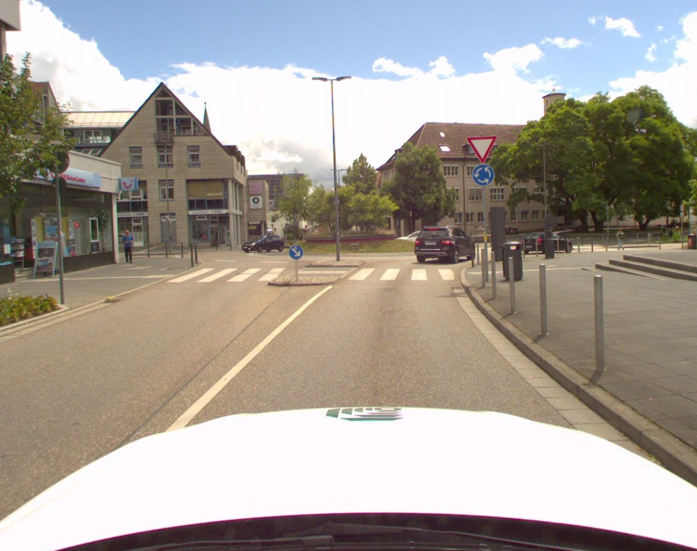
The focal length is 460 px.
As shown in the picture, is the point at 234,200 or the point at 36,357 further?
the point at 234,200

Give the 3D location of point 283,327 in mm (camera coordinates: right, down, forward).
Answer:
(-1054, 810, 7649)

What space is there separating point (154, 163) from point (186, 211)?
557cm

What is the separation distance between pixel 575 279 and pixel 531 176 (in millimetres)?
51772

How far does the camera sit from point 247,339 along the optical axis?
6.93 meters

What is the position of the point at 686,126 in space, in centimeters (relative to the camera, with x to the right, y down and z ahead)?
(4071, -1765, 5346)

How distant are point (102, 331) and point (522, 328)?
22.3ft

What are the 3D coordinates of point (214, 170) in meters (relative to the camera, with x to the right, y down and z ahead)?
(-13.74, -10.63, 46.89)

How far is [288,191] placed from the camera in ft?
202

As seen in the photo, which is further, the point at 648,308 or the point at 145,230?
the point at 145,230

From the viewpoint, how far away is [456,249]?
21755mm

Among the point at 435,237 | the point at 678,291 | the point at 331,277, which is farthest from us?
the point at 435,237

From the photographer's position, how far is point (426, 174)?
54.5 meters

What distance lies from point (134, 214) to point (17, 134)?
1622 inches

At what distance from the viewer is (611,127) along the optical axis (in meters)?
47.7

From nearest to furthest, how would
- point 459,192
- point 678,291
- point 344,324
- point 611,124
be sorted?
point 344,324, point 678,291, point 611,124, point 459,192

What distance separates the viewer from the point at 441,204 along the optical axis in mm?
54285

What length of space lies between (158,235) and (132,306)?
129 feet

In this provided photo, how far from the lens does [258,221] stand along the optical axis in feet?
198

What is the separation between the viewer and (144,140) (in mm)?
45442

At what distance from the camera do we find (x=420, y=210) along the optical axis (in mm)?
55665

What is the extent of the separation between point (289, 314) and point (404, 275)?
307 inches

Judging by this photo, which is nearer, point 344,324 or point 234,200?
point 344,324
